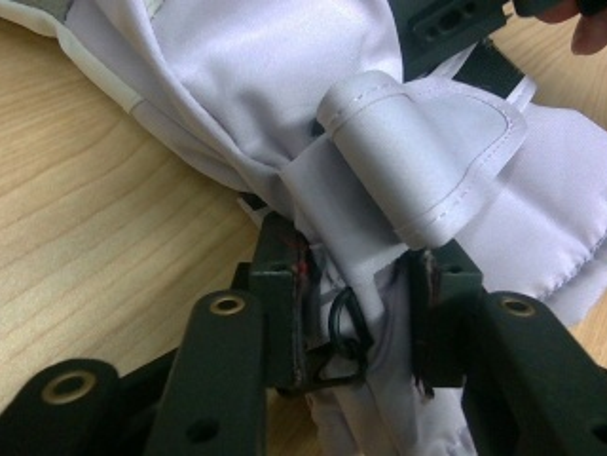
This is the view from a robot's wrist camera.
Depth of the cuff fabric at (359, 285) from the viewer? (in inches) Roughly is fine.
Roughly 3 in.
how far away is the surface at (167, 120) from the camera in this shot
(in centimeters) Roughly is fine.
Roughly 11 cm.
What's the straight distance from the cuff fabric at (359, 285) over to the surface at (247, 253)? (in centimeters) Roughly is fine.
Roughly 5 cm.
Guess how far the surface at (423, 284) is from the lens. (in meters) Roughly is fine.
Roughly 0.08 m.
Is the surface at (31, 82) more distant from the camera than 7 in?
No.
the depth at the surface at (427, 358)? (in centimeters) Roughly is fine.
Roughly 8 cm.
